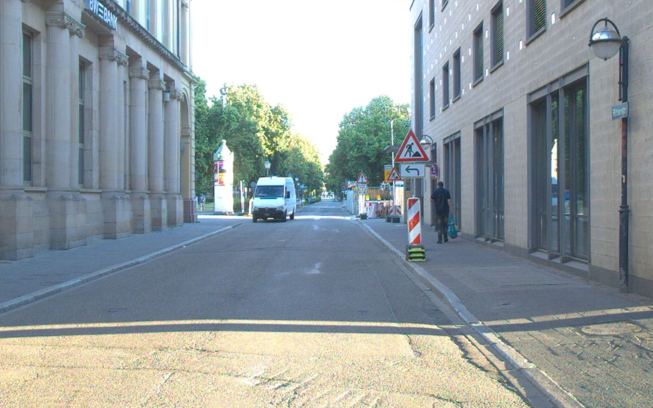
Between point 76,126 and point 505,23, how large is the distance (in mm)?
11734

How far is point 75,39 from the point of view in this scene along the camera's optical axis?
20.3m

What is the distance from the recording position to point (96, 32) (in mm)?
23323

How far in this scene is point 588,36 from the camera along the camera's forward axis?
12.0 metres

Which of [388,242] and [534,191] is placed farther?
[388,242]

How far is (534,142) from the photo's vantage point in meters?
15.7

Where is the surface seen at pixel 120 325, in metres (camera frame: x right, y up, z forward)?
(-2.48, -1.40, 8.93)

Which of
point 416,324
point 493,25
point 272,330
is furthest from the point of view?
point 493,25

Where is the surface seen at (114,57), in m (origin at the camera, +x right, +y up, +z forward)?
(-6.85, 4.52, 23.85)

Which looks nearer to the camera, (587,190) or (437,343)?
(437,343)

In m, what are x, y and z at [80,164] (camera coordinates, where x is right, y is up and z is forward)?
(-7.66, 1.17, 22.97)

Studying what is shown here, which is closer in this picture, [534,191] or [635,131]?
[635,131]

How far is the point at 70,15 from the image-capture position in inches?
776

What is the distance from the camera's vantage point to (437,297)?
454 inches

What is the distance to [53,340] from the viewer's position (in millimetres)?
8216

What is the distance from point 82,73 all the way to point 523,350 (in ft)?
63.2

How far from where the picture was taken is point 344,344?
784cm

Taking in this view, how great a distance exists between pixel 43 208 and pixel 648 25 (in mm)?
14878

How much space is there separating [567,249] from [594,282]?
212cm

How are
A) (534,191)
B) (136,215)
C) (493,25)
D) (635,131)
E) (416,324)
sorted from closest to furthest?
(416,324), (635,131), (534,191), (493,25), (136,215)

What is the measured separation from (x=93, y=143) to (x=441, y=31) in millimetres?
13643

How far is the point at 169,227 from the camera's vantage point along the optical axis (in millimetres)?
31646

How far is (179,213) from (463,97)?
15290 millimetres
